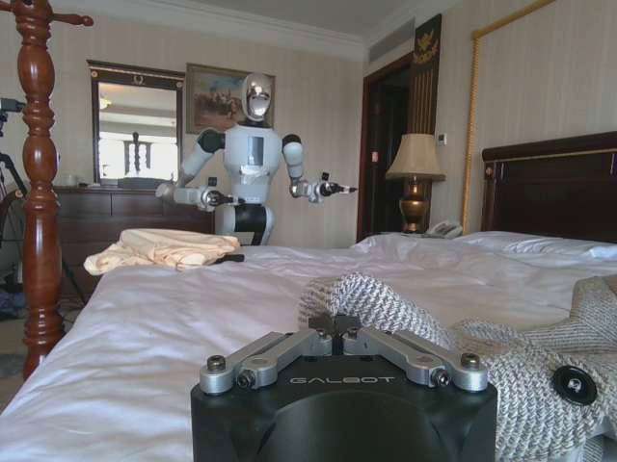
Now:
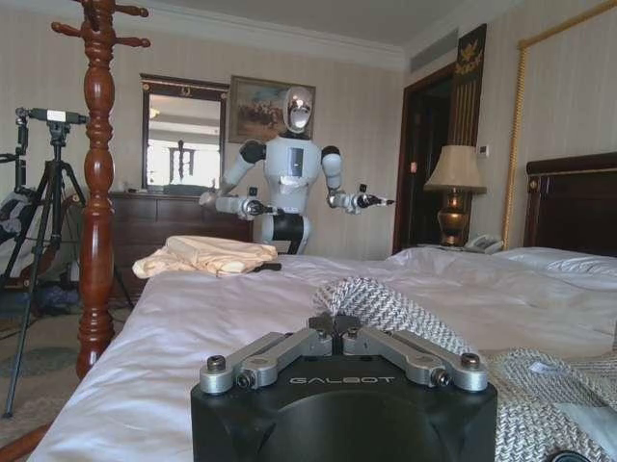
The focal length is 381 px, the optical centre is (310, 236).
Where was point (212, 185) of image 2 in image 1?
[171, 178]
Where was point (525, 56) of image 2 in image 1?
[479, 46]
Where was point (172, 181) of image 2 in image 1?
[127, 174]
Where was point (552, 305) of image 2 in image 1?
[510, 284]
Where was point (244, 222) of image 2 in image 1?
[204, 214]
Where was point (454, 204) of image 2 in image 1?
[415, 192]
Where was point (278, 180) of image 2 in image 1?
[238, 170]
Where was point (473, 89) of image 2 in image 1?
[431, 78]
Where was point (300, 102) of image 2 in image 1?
[258, 89]
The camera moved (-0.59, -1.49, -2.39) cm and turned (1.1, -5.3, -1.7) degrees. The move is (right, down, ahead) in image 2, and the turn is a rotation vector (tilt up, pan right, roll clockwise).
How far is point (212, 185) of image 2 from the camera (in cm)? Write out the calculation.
Match in image 1: (171, 178)
Lens distortion: small
Corrected for the turn = (171, 178) rotated by (-1.1, 5.3, 1.7) degrees = (212, 184)
Parallax in y = 184 − 185 = -1 px, too small to triangulate
Depth by eye ≈ 349.7 cm
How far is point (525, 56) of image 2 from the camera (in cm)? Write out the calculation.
Match in image 1: (479, 46)
Lens distortion: small
Corrected for the turn = (479, 46) rotated by (-1.1, 5.3, 1.7) degrees = (527, 52)
Parallax in y = 52 − 56 = -4 px, too small to triangulate
Depth by eye ≈ 244.2 cm
